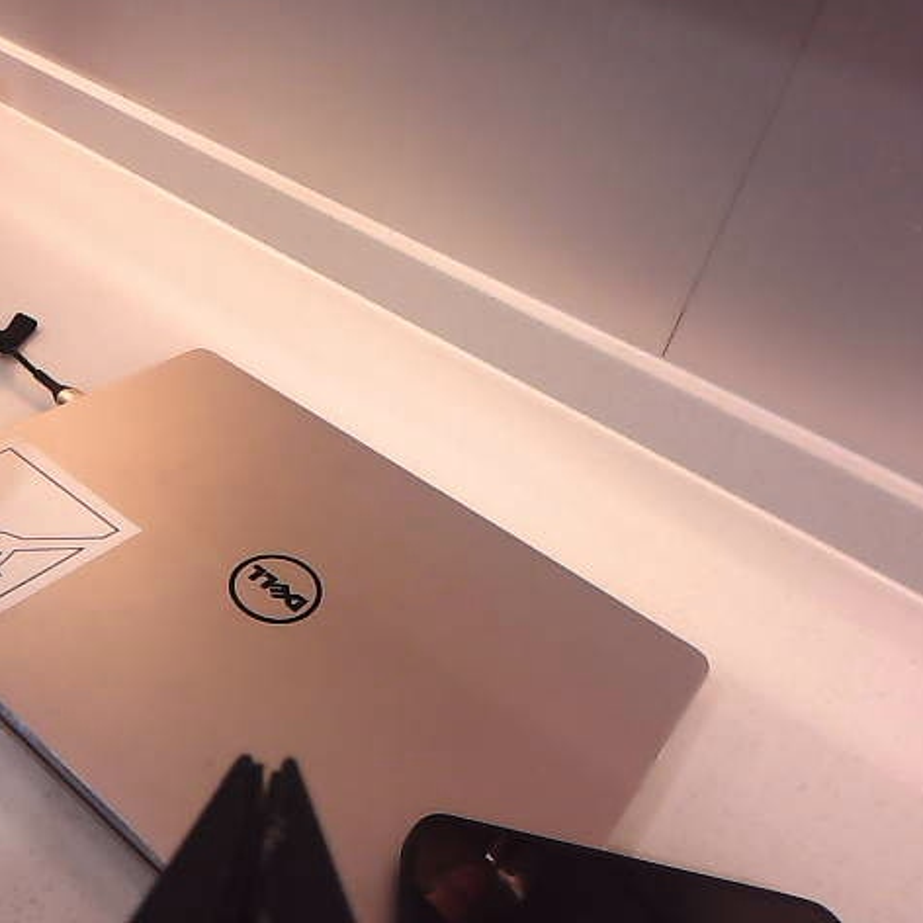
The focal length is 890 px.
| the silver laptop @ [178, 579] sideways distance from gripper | left by 69 millimeters |
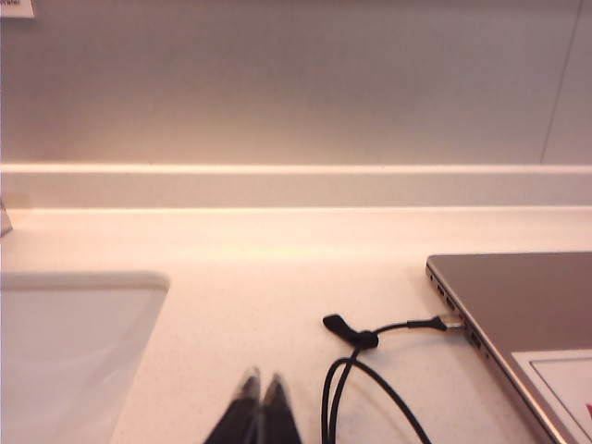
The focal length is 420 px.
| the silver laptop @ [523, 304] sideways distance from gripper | right by 168 millimeters |
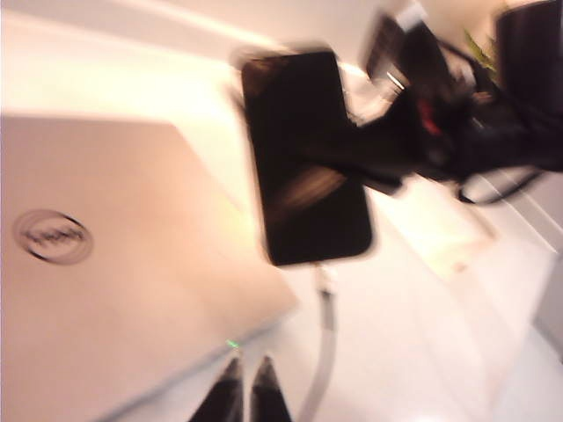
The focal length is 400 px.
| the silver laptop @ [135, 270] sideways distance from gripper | left by 98 millimeters |
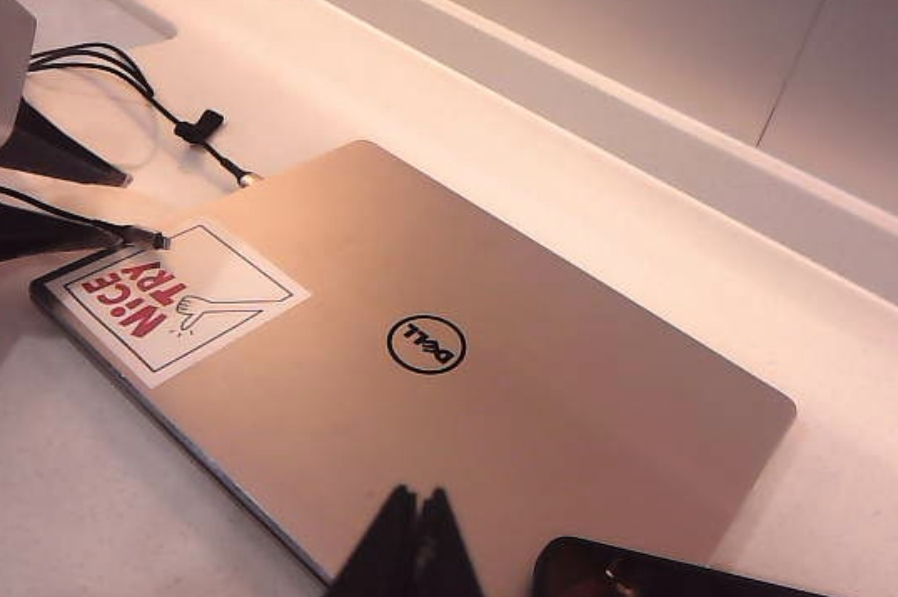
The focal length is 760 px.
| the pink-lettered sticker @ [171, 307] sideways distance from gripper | left by 152 millimeters |
